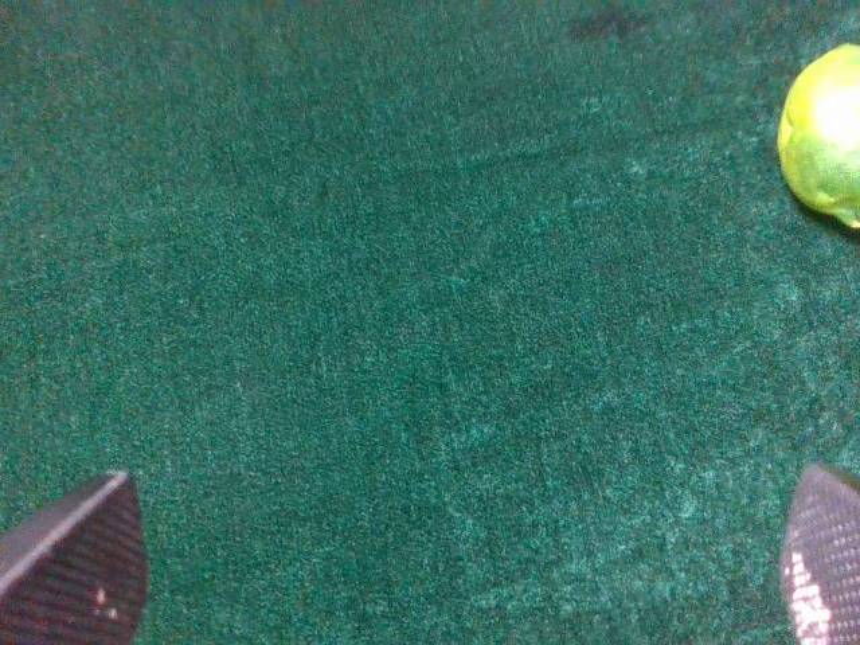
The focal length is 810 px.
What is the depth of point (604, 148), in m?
0.437
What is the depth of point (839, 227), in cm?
42.3
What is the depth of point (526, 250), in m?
0.419
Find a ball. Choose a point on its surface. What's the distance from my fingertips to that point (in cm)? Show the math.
Where the fingertips would meet: pixel (460, 526), depth ≈ 12.4 cm
Ball: pixel (820, 124), depth ≈ 38.5 cm
Forward = object depth − fingertip depth = 38.5 − 12.4 = 26.1 cm
Right of the fingertips ≈ 17.5 cm
Down from the fingertips ≈ -12.5 cm
Total distance = √(forward² + right² + down²) = √(26.1² + 17.5² + (-12.5)²) = 33.8 cm
